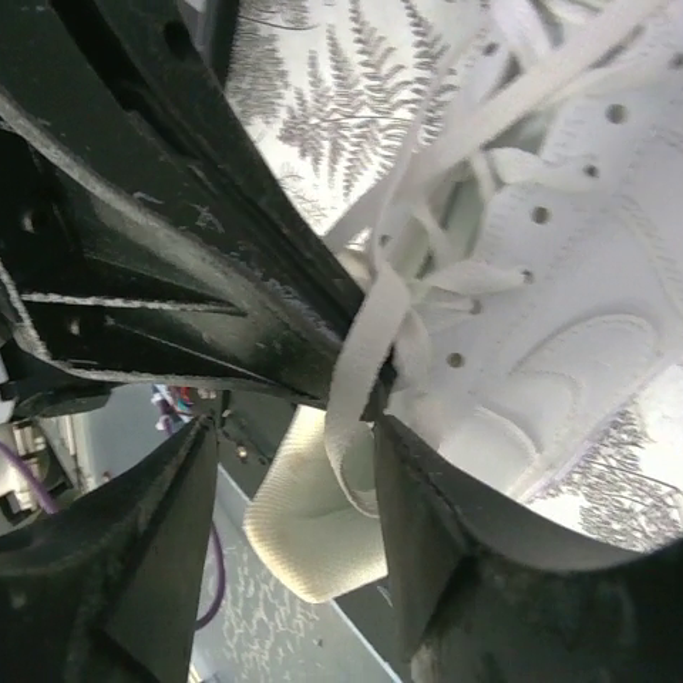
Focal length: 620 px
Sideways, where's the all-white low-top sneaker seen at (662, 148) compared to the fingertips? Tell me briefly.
For the all-white low-top sneaker: 0.081 m to the right.
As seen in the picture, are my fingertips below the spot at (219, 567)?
No.
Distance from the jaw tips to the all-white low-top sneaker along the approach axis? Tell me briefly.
About 0.038 m.
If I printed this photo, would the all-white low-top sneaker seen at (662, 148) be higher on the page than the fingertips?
Yes.
